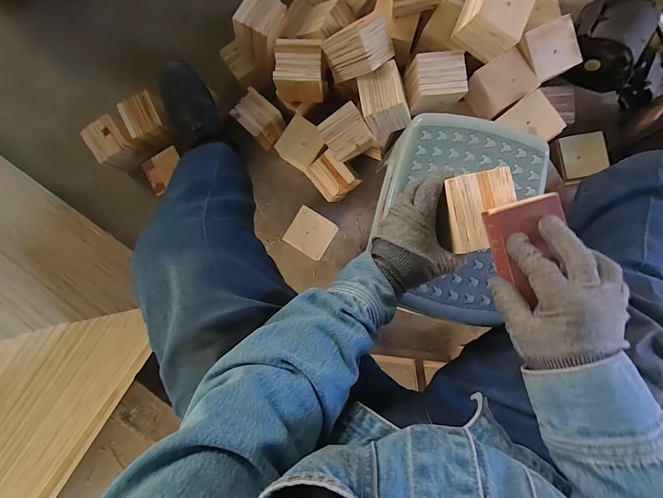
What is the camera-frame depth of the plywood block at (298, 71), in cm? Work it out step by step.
Edges: (296, 38), (296, 103)
Physical size across the line of sight: about 14.0 cm
Size in the image = 103 - 38 = 65 px
Focal length: about 310 px
Depth = focal length * physical size / size in the image = 310 * 14.0 / 65 = 66.8 cm
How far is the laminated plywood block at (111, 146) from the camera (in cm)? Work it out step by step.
Edges: (93, 121), (129, 171)
Physical size across the line of sight: about 17.0 cm
Size in the image = sqrt((129 - 93)^2 + (171 - 121)^2) = 62 px
Depth = focal length * physical size / size in the image = 310 * 17.0 / 62 = 85.0 cm
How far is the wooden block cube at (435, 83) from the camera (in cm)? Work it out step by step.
Edges: (403, 82), (467, 82)
Physical size across the line of sight: about 13.0 cm
Size in the image = 467 - 403 = 64 px
Depth = focal length * physical size / size in the image = 310 * 13.0 / 64 = 63.0 cm
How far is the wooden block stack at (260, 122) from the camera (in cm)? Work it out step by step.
Edges: (240, 98), (279, 137)
Physical size across the line of sight: about 13.5 cm
Size in the image = sqrt((279 - 240)^2 + (137 - 98)^2) = 55 px
Depth = focal length * physical size / size in the image = 310 * 13.5 / 55 = 76.1 cm
